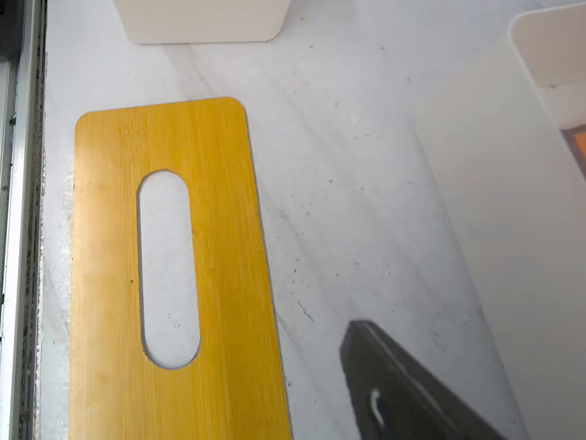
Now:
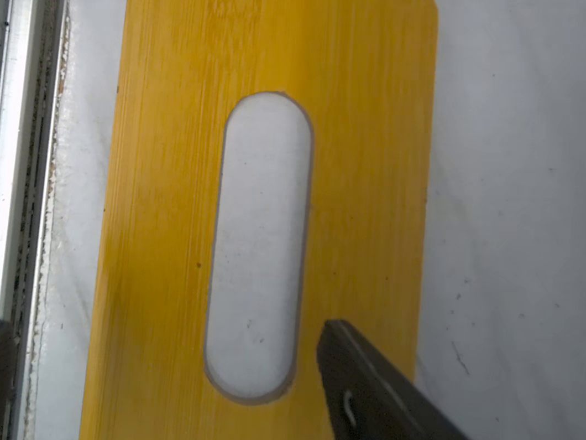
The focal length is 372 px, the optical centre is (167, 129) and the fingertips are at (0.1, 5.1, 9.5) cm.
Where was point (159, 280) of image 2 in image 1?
[109, 296]
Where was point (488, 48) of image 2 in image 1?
[278, 121]
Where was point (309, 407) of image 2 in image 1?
[213, 364]
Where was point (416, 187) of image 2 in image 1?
[252, 207]
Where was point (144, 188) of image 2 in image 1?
[94, 241]
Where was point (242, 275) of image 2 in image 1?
[161, 284]
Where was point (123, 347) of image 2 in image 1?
[91, 346]
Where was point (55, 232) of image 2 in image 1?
[45, 281]
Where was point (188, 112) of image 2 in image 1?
[114, 191]
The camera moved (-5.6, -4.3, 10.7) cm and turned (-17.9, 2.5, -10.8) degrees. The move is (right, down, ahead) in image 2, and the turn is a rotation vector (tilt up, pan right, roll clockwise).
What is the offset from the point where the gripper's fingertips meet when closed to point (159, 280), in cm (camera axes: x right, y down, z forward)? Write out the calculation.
In image 1: (109, 296)
Lens distortion: small
With the camera's turn undone = (109, 296) rotated by (17.9, -2.5, 10.8) degrees = (80, 157)
Parallax in y = 157 − 280 = -123 px
Pixels from centre = 157 − 129 = 28 px
Depth = (focal length × move down − pixels from centre × move ahead) ÷ parallax = (372 × (-4.3) − 28 × 10.7) ÷ (-123) = (-1599.6 − 299.6) ÷ (-123) = -1899.2 ÷ (-123) = 15.4 cm
Right of the camera ≈ -0.3 cm
Down from the camera ≈ 5.8 cm
From the fingertips = (right, down, depth) − fingertips = (-0.3, 5.8, 15.4) − (0.1, 5.1, 9.5) = (-0.4, 0.7, 5.9) cm
Would the fingertips close on that exact spot? no
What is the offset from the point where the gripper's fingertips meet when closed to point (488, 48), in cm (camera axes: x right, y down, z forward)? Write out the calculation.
In image 1: (278, 121)
Lens distortion: small
With the camera's turn undone = (278, 121) rotated by (17.9, -2.5, 10.8) degrees = (276, 22)
Parallax in x = 276 − 488 = -212 px
Pixels from centre = 276 − 167 = 109 px
Depth = (focal length × move right − pixels from centre × move ahead) ÷ parallax = (372 × (-5.6) − 109 × 10.7) ÷ (-212) = (-2083.2 − 1166.3) ÷ (-212) = -3249.5 ÷ (-212) = 15.3 cm
Right of the camera ≈ 13.3 cm
Down from the camera ≈ -3.1 cm
From the fingertips = (right, down, depth) − fingertips = (13.3, -3.1, 15.3) − (0.1, 5.1, 9.5) = (13.2, -8.2, 5.8) cm
Would the fingertips close on that exact spot? no
